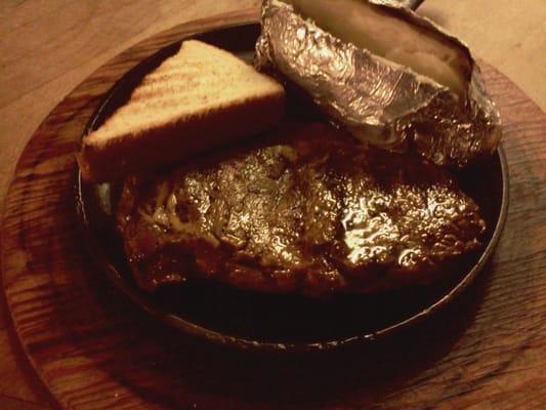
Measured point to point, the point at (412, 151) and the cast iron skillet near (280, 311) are 0.119 m apart.
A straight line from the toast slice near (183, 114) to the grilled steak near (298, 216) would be 0.096 m long.
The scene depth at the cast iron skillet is 0.476 m.
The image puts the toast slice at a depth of 0.513 m.
